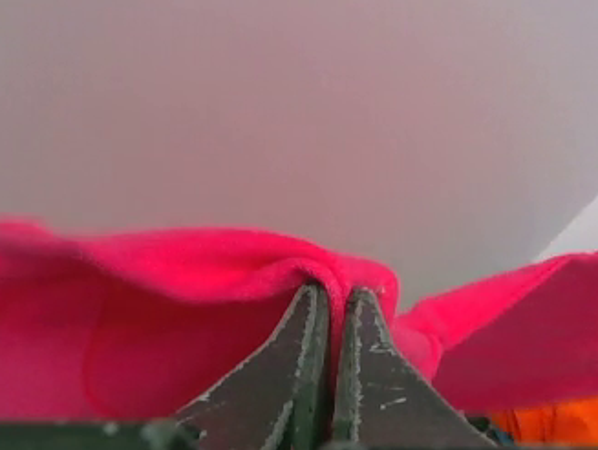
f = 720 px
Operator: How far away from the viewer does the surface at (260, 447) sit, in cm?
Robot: The camera is 7.1 centimetres from the surface at (260, 447).
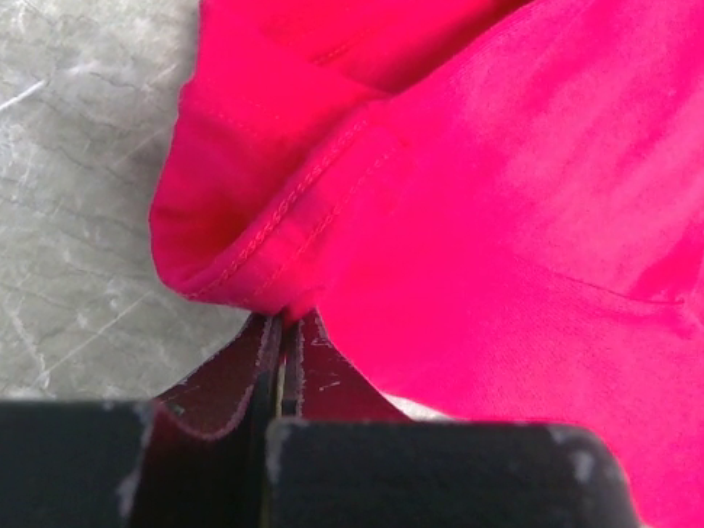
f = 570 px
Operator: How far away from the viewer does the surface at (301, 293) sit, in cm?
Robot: The camera is 13.8 centimetres from the surface at (301, 293).
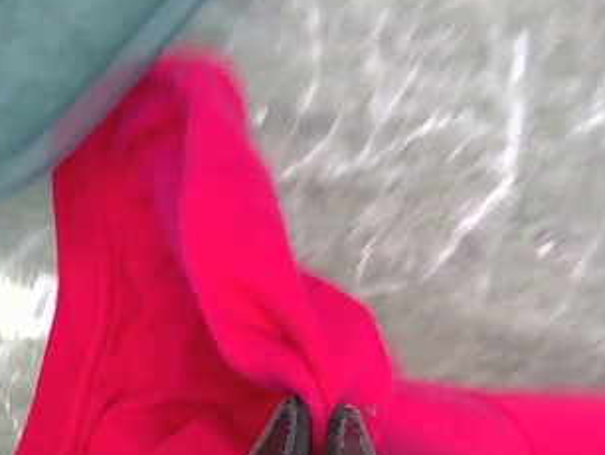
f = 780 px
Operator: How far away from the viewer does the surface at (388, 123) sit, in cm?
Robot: The camera is 41.9 centimetres from the surface at (388, 123).
